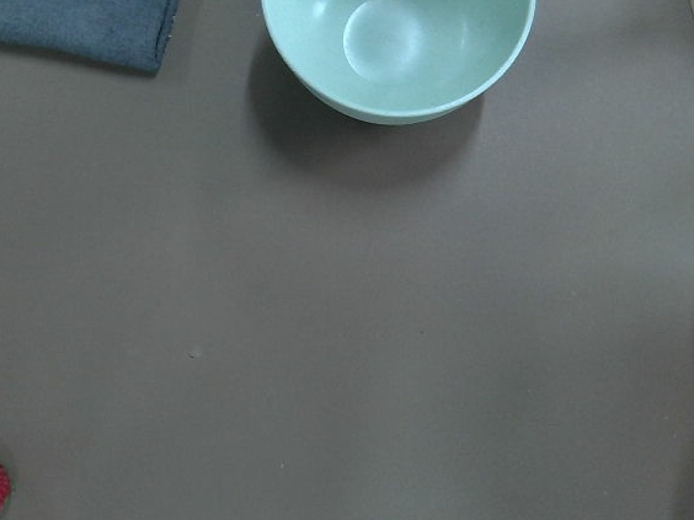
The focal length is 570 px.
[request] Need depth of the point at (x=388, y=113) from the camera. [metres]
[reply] 0.271 m
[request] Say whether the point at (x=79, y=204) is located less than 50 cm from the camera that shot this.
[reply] Yes
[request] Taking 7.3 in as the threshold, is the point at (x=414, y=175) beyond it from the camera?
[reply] Yes
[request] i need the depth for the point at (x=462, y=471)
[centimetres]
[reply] 30.7 cm
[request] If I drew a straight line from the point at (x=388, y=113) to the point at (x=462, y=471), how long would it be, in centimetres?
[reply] 19.2 cm
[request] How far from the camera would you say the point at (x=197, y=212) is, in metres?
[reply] 0.322 m
